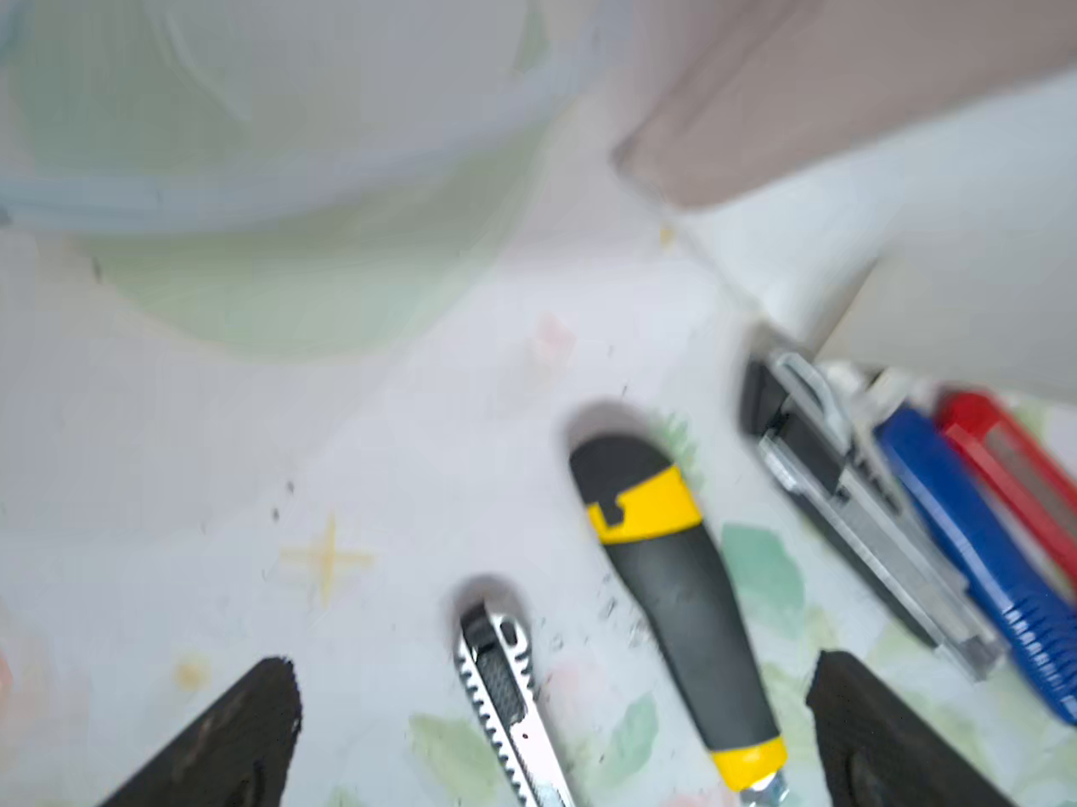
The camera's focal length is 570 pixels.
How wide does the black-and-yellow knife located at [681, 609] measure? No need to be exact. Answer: around 34 millimeters
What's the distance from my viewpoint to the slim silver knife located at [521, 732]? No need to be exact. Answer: around 218 millimeters
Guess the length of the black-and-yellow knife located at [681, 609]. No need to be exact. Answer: around 154 millimeters
